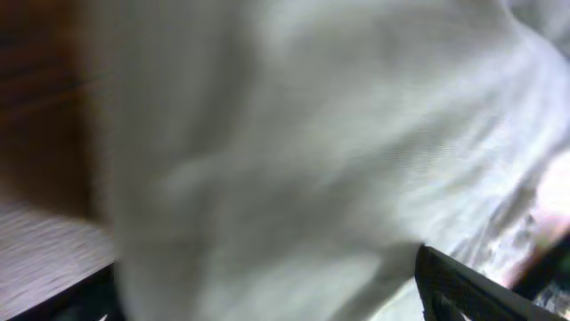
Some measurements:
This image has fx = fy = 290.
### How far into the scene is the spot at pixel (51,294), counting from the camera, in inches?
about 3.9in

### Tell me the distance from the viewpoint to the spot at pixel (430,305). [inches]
about 3.4in

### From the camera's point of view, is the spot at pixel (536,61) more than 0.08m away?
yes

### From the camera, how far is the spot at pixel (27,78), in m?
about 0.073m

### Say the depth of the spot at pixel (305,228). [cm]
about 14.5cm

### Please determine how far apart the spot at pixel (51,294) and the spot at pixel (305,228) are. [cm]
about 10.2cm

